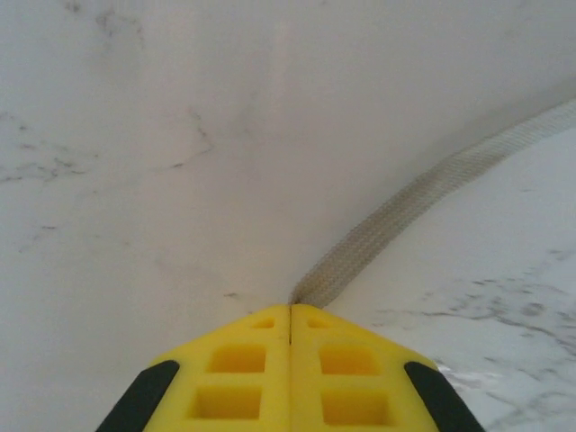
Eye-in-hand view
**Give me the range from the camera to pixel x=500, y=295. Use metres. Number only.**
0.099

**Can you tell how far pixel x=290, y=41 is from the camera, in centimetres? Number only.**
9.0

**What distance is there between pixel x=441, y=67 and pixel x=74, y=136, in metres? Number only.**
0.098

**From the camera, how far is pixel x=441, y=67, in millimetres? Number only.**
91

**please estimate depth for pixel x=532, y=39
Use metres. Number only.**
0.090

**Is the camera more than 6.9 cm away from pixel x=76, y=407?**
Yep.

